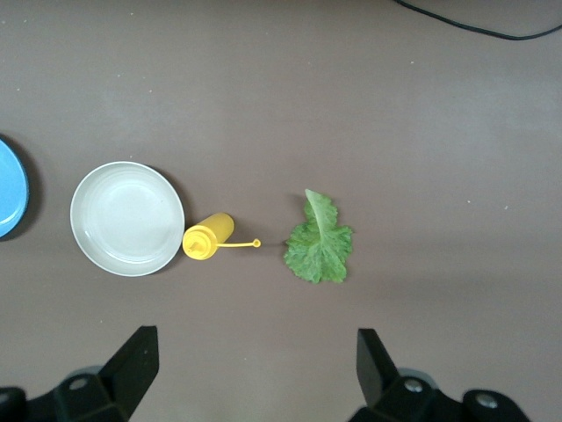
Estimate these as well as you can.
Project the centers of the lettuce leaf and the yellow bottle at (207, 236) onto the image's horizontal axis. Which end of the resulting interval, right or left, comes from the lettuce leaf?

Right

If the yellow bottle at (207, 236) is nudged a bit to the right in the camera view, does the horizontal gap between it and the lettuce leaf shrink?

Yes

